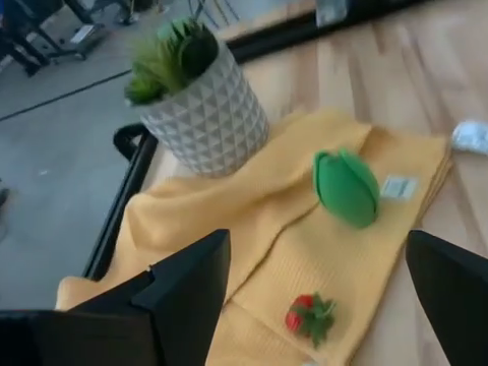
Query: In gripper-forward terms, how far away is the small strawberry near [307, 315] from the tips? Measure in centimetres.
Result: 10.8 centimetres
